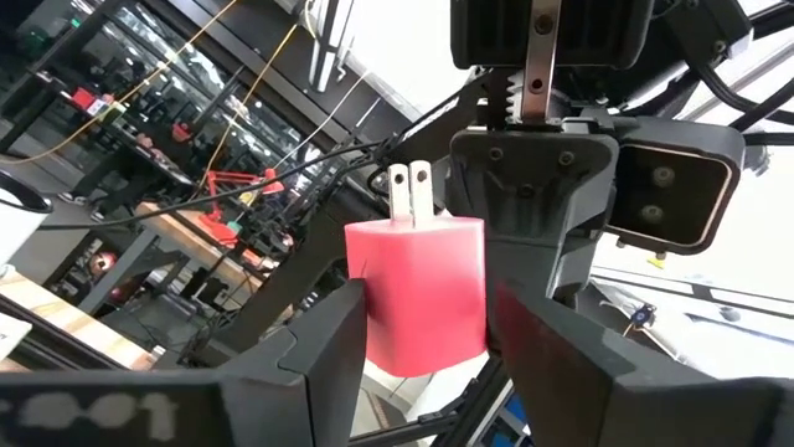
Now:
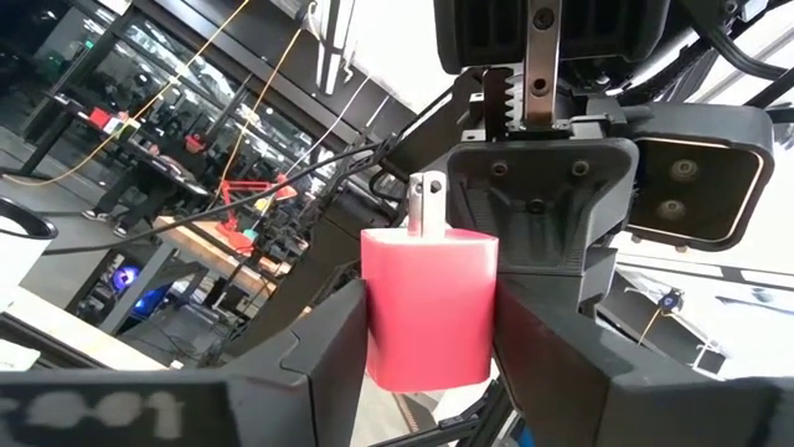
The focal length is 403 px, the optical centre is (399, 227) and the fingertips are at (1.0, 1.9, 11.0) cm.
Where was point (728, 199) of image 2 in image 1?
[701, 206]
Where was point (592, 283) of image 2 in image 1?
[571, 270]
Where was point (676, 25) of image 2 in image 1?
[669, 59]
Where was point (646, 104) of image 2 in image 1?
[634, 117]
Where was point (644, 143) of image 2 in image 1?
[630, 150]
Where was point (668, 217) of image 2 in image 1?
[647, 221]
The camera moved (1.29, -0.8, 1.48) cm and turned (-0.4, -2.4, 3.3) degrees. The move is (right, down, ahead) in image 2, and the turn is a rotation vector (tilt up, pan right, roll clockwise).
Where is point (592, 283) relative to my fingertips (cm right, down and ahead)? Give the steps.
Match in image 1: (571, 270)
Lens distortion: small
Without the rotation = (571, 270) rotated by (0.4, 2.4, -3.3) degrees = (593, 257)
Disparity in y = 257 - 283 = -26 px
Pixels from centre = 257 - 227 = 30 px
Depth = (focal length * move down - pixels from centre * move ahead) / disparity = (403 * (-0.8) - 30 * 1.48) / (-26) = (-322.4 - 44.4) / (-26) = -366.8 / (-26) = 14.1 cm
Right of the camera = (x - centre x) * depth / focal length = (592 - 399) * 14.1 / 403 = 6.8 cm
Down from the camera = (y - centre y) * depth / focal length = (283 - 227) * 14.1 / 403 = 2.0 cm
Offset = (right, down, depth) - fingertips = (6.8, 2.0, 14.1) - (1.0, 1.9, 11.0) = (5.8, 0.1, 3.1) cm
Between the fingers? no
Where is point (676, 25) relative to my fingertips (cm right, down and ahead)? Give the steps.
Match in image 1: (669, 59)
Lens distortion: small
Without the rotation = (669, 59) rotated by (0.4, 2.4, -3.3) degrees = (684, 34)
Disparity in y = 34 - 25 = 9 px, too small to triangulate
Estimated depth ~ 17.9 cm
Right of the camera ~ 12.5 cm
Down from the camera ~ -9.1 cm
Offset = (right, down, depth) - fingertips = (12.5, -9.1, 17.9) - (1.0, 1.9, 11.0) = (11.5, -11.0, 6.9) cm
Between the fingers? no
